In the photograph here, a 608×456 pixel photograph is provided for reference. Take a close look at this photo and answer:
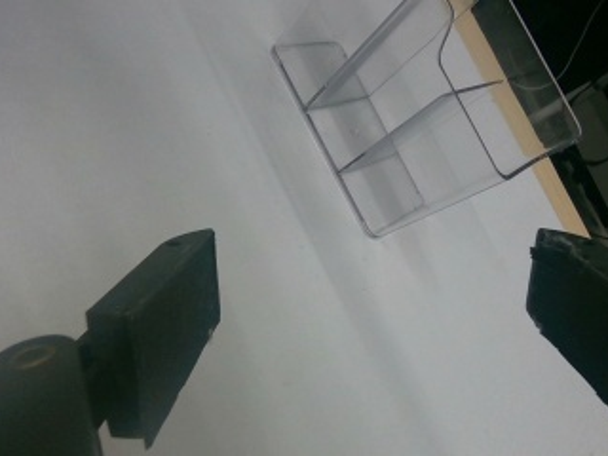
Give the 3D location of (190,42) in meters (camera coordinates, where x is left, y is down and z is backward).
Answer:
(0.056, -0.093, -0.212)

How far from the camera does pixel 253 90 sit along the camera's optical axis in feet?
0.729

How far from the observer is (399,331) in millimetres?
219

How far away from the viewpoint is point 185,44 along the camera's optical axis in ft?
0.688

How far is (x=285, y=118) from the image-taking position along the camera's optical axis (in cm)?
22.7

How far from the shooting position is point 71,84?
6.90 inches

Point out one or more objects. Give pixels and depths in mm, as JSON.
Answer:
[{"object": "organizer", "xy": [428, 114], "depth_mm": 173}]

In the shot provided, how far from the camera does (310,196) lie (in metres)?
0.218

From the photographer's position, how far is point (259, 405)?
0.171m

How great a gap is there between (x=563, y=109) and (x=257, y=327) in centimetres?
17.2

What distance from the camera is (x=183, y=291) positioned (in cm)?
8.1

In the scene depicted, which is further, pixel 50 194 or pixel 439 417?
pixel 439 417

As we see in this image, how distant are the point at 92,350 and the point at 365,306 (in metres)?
0.162

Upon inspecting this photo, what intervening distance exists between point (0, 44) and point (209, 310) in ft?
0.488

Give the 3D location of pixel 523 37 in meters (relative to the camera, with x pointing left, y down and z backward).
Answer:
(-0.105, -0.092, -0.189)

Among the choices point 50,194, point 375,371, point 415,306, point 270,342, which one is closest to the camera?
point 50,194

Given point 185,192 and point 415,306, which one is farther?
point 415,306

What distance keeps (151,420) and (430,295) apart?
0.196 meters
